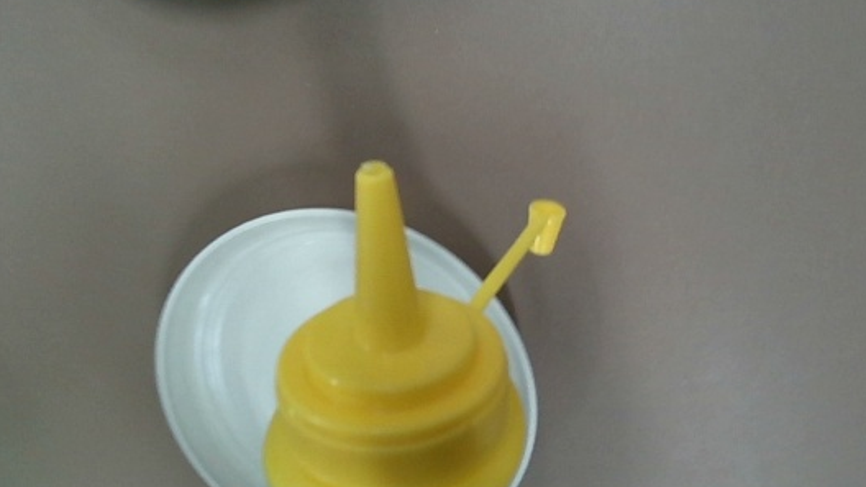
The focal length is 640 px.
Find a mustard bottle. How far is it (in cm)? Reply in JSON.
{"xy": [392, 430], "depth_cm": 8.6}
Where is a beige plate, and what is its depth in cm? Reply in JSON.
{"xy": [218, 348], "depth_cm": 34.2}
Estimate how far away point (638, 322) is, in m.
0.308
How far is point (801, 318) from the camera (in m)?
0.293
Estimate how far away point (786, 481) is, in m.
0.319
